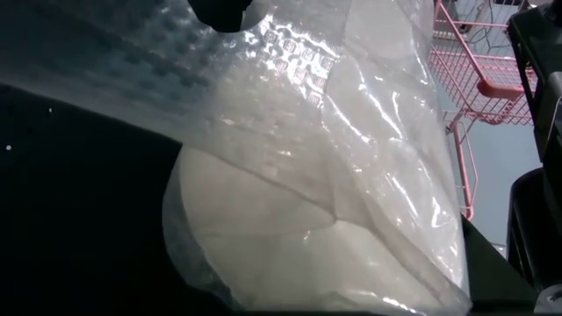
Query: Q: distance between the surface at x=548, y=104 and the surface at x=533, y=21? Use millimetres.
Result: 193 mm
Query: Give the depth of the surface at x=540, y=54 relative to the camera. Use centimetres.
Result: 42 cm
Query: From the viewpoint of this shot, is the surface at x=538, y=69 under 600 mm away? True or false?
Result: true
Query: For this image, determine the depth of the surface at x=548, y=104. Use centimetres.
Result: 37 cm
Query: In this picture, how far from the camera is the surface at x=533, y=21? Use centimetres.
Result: 47 cm
